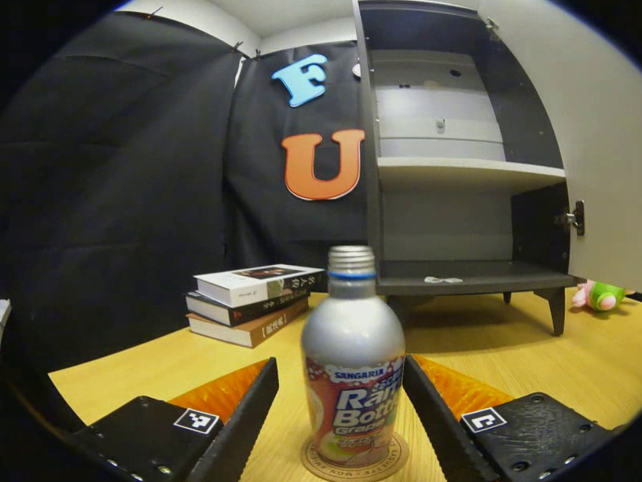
Q: Need depth of the bottle at [353, 362] from the camera. Report lengths in inches. Number only.
A: 4.1
Q: What depth does the camera see the cabinet at [467, 169] at (inches)? Number only.
A: 11.9
Q: Length of the straight line joining the cabinet at [467, 169] and the bottle at [353, 362] (inches)? Number only.
A: 13.0
Q: Tell me which of the spot at pixel [290, 345] and the spot at pixel [370, 120] sits nearer to the lens.
A: spot at pixel [370, 120]
